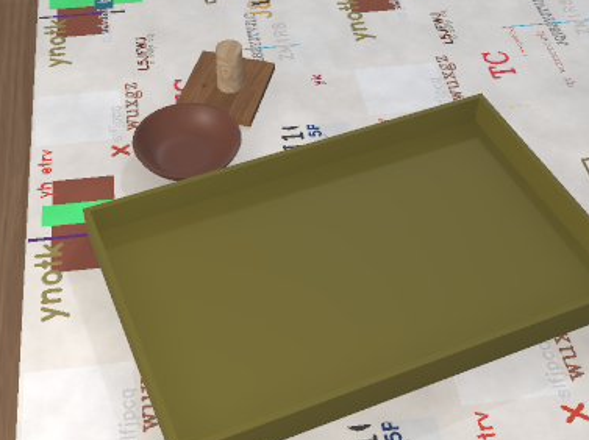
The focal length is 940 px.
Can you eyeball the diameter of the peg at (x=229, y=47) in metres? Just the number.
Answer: 0.025
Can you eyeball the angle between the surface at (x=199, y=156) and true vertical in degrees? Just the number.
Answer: 90
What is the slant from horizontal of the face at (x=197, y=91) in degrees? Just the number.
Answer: 1
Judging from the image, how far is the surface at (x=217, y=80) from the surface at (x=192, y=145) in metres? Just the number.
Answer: 0.080
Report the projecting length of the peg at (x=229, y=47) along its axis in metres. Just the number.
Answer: 0.045
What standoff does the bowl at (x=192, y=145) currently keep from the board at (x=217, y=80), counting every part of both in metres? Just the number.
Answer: 0.015
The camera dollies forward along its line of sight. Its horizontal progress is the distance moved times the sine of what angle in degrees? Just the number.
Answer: 42
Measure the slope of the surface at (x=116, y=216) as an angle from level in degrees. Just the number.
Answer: 90
